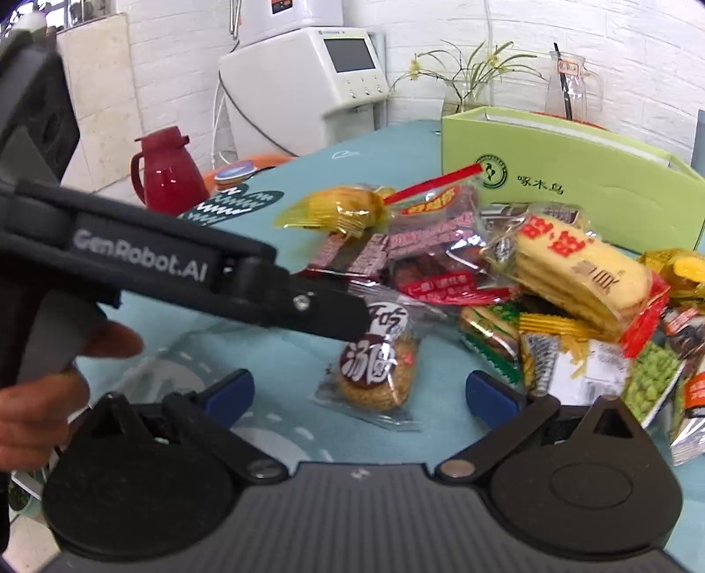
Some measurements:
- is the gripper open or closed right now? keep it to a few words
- it's open
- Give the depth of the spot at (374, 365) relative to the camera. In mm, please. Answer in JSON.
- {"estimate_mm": 140}
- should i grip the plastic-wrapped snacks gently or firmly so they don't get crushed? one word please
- gently
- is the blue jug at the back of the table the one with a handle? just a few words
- the jug is red, not blue
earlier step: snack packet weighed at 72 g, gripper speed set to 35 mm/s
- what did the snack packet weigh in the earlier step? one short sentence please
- the snack packet weighed 72 g.
